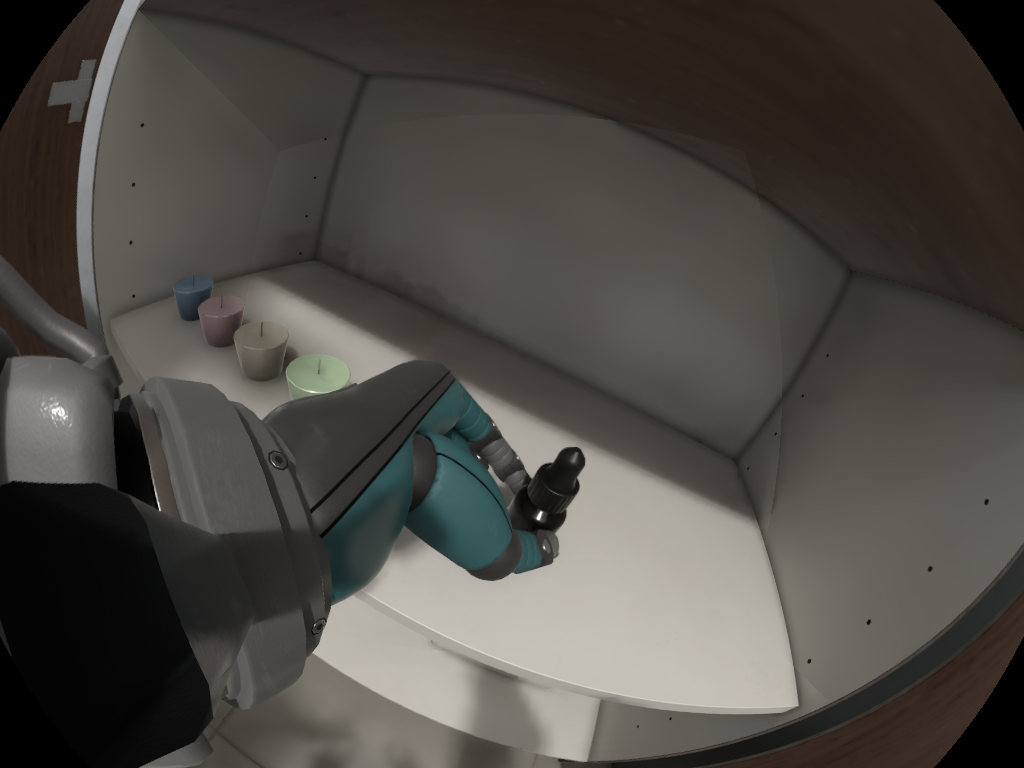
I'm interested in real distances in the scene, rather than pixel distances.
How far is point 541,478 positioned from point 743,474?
408 millimetres

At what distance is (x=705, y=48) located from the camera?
10.9cm

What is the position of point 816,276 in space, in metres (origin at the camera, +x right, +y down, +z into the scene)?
(0.394, -0.139, 0.306)

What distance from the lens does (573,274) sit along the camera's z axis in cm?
40.9

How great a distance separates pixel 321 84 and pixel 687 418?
0.708 meters

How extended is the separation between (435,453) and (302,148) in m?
0.521

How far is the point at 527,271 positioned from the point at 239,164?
0.413 m

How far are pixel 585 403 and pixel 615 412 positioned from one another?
4.5 centimetres

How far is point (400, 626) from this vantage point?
401mm

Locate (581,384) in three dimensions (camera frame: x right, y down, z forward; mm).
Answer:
(94, 1, 458)

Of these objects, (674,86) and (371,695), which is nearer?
(674,86)

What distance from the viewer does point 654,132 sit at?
0.295m

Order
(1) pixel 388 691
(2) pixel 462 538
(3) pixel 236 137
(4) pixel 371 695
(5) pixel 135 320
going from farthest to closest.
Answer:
(4) pixel 371 695 > (1) pixel 388 691 > (3) pixel 236 137 > (5) pixel 135 320 > (2) pixel 462 538

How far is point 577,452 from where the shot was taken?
150 millimetres

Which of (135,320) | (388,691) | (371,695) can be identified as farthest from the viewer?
(371,695)

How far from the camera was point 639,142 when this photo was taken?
0.318 meters

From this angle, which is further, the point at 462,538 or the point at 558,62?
the point at 558,62

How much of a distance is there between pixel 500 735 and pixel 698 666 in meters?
0.353

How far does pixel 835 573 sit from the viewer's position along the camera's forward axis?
174 mm

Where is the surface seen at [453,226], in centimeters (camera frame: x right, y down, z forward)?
(-7.9, -21.2, 42.5)

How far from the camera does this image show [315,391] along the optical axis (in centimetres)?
20.8

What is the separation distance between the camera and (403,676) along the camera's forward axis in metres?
0.336
